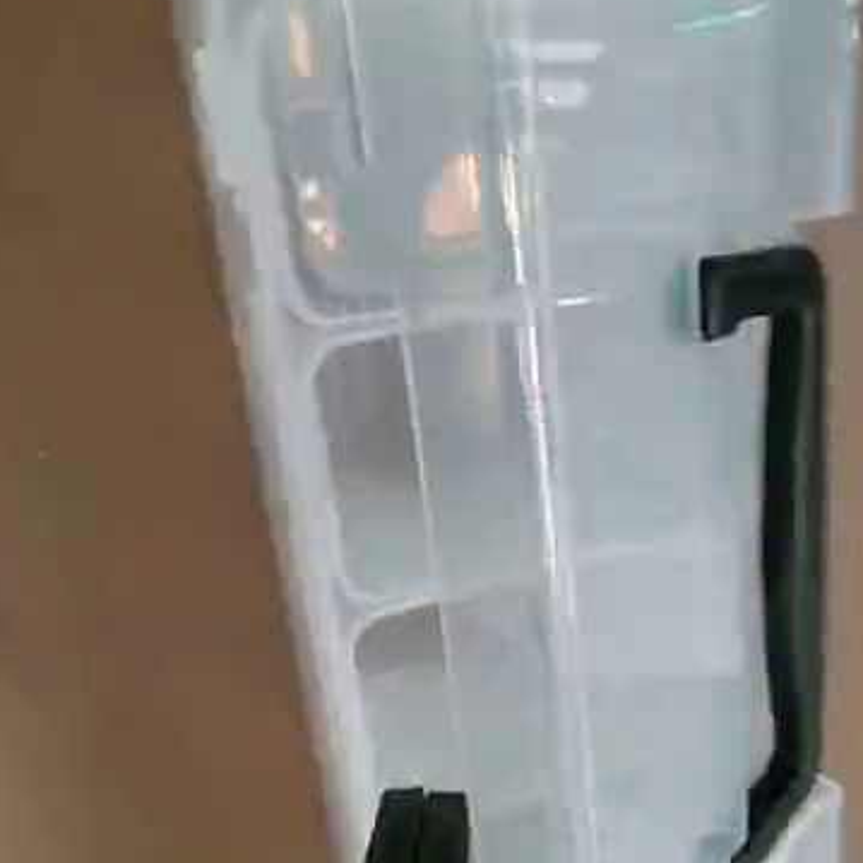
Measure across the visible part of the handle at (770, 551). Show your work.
True size: about 17.8 cm
Edges: (760, 251), (781, 833)
Size in pixels = sqrt((781 - 760)^2 + (833 - 251)^2) = 582 px
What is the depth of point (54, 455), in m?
0.248
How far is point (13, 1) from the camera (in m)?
0.218
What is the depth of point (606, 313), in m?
0.279
